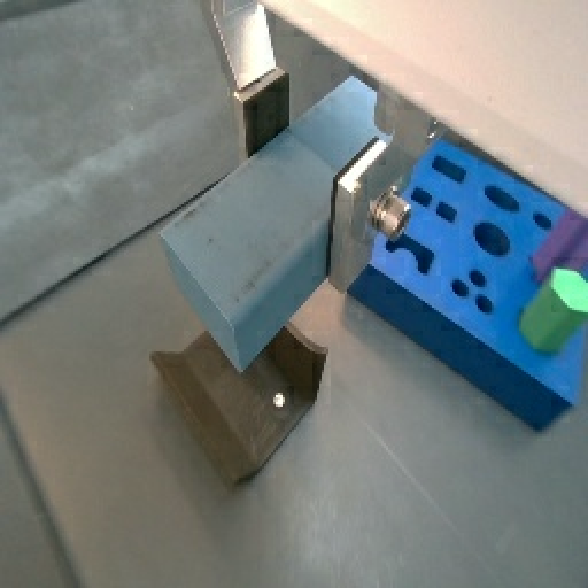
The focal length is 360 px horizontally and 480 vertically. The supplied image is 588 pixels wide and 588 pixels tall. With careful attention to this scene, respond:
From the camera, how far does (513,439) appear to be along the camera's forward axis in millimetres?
357

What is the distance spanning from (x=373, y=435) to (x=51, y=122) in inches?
16.65

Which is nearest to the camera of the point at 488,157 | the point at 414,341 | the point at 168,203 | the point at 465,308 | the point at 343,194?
the point at 343,194

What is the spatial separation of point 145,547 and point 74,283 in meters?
0.235

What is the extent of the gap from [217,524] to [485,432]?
0.269 m

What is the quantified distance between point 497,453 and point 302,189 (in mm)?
335

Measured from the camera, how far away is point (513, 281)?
1.278 feet

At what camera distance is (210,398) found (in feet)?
1.126

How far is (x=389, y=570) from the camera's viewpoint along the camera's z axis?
294 millimetres

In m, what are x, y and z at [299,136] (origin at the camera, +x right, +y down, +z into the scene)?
(0.005, -0.045, 0.136)

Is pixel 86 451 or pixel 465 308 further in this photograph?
pixel 465 308

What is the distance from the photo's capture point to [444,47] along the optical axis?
0.212 ft

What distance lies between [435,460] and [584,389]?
0.198 meters

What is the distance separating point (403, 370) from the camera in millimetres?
384

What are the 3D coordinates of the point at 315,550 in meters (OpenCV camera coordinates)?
(0.024, 0.160, 0.297)

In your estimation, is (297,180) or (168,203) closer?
(297,180)

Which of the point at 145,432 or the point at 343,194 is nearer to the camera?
the point at 343,194

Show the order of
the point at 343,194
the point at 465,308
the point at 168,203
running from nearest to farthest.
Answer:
the point at 343,194, the point at 465,308, the point at 168,203

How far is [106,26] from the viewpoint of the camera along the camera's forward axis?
42.1 centimetres

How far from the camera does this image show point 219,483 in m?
0.315

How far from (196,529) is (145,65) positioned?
40.3 centimetres

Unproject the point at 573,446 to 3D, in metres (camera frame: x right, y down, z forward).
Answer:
(0.288, 0.116, 0.359)

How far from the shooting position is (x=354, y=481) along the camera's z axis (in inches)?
12.84
